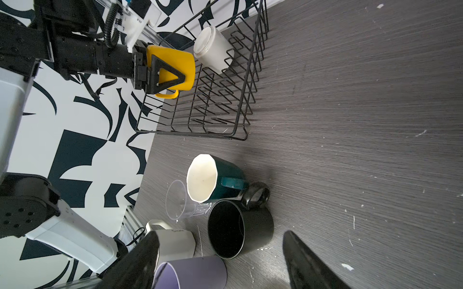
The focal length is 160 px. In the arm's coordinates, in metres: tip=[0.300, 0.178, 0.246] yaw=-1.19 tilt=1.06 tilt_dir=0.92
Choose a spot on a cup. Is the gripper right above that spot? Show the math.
Cup: pixel (216, 181)
Spot straight below the gripper: (324, 224)
Error right in the image ≈ -0.125 m
Error up in the image ≈ 0.062 m
Image right, in the arm's axes = (cos(yaw), sin(yaw)) = (cos(-1.19), sin(-1.19)) = (0.372, -0.928)
Image up, in the arm's axes = (-sin(yaw), cos(yaw)) = (0.928, 0.372)
Move = error right × image right + error up × image up = -0.125 × (0.372, -0.928) + 0.062 × (0.928, 0.372) = (0.011, 0.139) m
Goal = tip + move = (0.300, 0.178) + (0.011, 0.139) = (0.311, 0.317) m
Distance to move = √(0.011² + 0.139²) = 0.139 m
Lined up (within 0.02 m)? 0.139 ≥ 0.02, so no
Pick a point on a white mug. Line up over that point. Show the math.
White mug: pixel (177, 244)
Spot straight below the gripper: (324, 224)
Error right in the image ≈ -0.291 m
Error up in the image ≈ -0.047 m
Image right, in the arm's axes = (cos(yaw), sin(yaw)) = (cos(-1.19), sin(-1.19)) = (0.372, -0.928)
Image up, in the arm's axes = (-sin(yaw), cos(yaw)) = (0.928, 0.372)
Move = error right × image right + error up × image up = -0.291 × (0.372, -0.928) + (-0.047) × (0.928, 0.372) = (-0.152, 0.253) m
Goal = tip + move = (0.300, 0.178) + (-0.152, 0.253) = (0.148, 0.431) m
Distance to move = √((-0.152)² + 0.253²) = 0.295 m
Lined up before the move (within 0.02 m)? 0.295 ≥ 0.02, so no
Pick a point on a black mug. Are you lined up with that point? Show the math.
Black mug: pixel (232, 218)
Spot straight below the gripper: (324, 224)
Error right in the image ≈ -0.151 m
Error up in the image ≈ 0.007 m
Image right, in the arm's axes = (cos(yaw), sin(yaw)) = (cos(-1.19), sin(-1.19)) = (0.372, -0.928)
Image up, in the arm's axes = (-sin(yaw), cos(yaw)) = (0.928, 0.372)
Move = error right × image right + error up × image up = -0.151 × (0.372, -0.928) + 0.007 × (0.928, 0.372) = (-0.050, 0.143) m
Goal = tip + move = (0.300, 0.178) + (-0.050, 0.143) = (0.250, 0.321) m
Distance to move = √((-0.050)² + 0.143²) = 0.151 m
Lined up (within 0.02 m)? 0.151 ≥ 0.02, so no
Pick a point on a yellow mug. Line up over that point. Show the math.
Yellow mug: pixel (180, 59)
Spot straight below the gripper: (324, 224)
Error right in the image ≈ -0.174 m
Error up in the image ≈ 0.302 m
Image right, in the arm's axes = (cos(yaw), sin(yaw)) = (cos(-1.19), sin(-1.19)) = (0.372, -0.928)
Image up, in the arm's axes = (-sin(yaw), cos(yaw)) = (0.928, 0.372)
Move = error right × image right + error up × image up = -0.174 × (0.372, -0.928) + 0.302 × (0.928, 0.372) = (0.216, 0.274) m
Goal = tip + move = (0.300, 0.178) + (0.216, 0.274) = (0.516, 0.452) m
Distance to move = √(0.216² + 0.274²) = 0.349 m
Lined up before the move (within 0.02 m)? 0.349 ≥ 0.02, so no
